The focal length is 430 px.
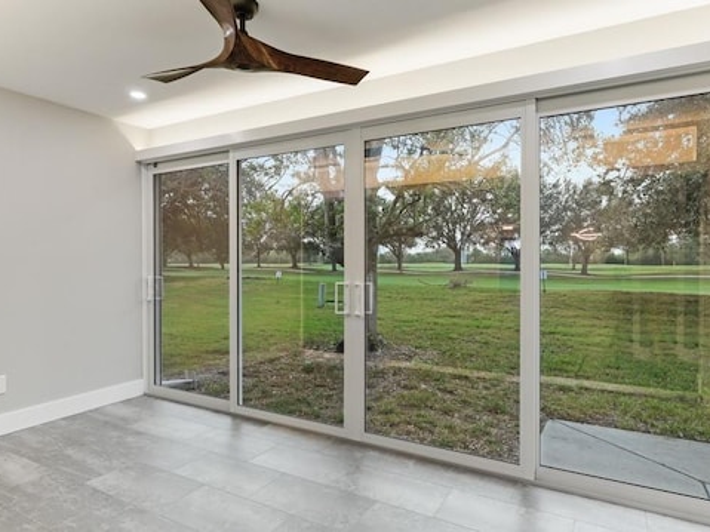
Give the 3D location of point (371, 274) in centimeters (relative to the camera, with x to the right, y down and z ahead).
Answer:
(12, 6, 308)

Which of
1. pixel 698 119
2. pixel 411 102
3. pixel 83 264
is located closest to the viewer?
pixel 698 119

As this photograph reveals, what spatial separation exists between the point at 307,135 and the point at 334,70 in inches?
42.1

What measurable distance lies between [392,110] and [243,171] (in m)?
1.52

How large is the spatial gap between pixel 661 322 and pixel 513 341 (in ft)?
2.56

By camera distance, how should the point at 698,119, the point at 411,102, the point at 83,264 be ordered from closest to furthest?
the point at 698,119 < the point at 411,102 < the point at 83,264

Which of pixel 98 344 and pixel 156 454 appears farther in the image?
pixel 98 344

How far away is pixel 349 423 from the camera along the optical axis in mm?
3131

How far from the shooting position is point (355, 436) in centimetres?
310

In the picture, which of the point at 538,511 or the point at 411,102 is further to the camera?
the point at 411,102

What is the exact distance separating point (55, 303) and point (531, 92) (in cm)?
388

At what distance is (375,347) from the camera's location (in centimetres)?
310

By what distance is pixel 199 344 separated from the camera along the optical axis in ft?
13.6

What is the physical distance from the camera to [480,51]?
263cm

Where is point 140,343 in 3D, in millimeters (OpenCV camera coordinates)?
(-2052, 741, 4306)

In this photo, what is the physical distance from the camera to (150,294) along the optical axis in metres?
4.31

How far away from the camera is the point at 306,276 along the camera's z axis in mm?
3433

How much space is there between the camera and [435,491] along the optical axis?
2.39 m

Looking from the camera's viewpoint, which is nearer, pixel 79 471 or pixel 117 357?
pixel 79 471

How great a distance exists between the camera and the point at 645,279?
7.25 ft

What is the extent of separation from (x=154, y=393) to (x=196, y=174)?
83.4 inches

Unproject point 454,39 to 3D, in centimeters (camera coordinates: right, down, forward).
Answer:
(59, -134, 250)

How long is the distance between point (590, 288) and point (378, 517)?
168 cm
